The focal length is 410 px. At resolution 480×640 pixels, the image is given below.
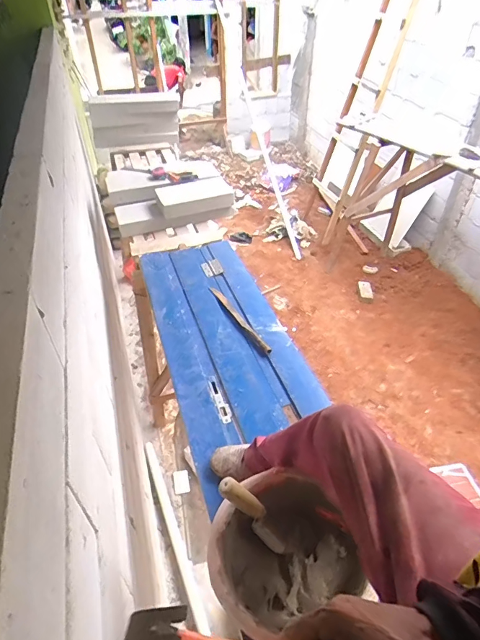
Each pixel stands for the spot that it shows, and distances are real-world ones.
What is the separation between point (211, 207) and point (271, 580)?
5.799 feet

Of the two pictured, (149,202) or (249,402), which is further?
(149,202)

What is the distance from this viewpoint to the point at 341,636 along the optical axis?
1.056 ft

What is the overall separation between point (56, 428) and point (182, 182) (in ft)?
6.31

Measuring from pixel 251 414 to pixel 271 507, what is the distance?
1.197 feet

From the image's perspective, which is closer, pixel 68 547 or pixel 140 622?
pixel 140 622

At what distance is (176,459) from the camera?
98.84 inches

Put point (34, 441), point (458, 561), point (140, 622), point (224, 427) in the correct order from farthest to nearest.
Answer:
point (224, 427), point (34, 441), point (458, 561), point (140, 622)

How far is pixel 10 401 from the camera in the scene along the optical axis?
0.49 meters

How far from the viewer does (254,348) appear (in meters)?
1.41

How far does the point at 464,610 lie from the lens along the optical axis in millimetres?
315

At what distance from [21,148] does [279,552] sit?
118.3 cm

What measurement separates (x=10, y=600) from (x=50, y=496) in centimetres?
19.3

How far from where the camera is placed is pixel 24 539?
429 mm

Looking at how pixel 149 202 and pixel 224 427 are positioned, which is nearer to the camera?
pixel 224 427

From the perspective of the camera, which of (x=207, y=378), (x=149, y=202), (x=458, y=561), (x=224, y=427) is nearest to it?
(x=458, y=561)

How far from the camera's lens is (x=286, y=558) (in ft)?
2.59

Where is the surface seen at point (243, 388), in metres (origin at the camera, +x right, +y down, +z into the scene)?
(0.012, 0.213, 1.265)

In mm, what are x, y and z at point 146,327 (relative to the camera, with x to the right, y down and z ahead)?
(-499, 40, 2186)

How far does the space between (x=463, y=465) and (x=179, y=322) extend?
2.05m

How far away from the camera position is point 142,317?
2.19 m

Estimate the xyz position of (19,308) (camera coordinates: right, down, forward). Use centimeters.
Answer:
(-33.7, -1.7, 62.4)

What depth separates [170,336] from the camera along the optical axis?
1.47m
